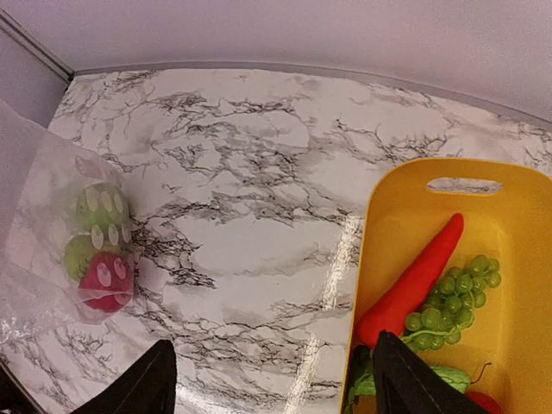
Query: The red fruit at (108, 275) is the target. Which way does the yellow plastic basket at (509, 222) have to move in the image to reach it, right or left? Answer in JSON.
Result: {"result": "left"}
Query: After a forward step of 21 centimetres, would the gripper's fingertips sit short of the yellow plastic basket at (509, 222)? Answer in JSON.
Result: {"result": false}
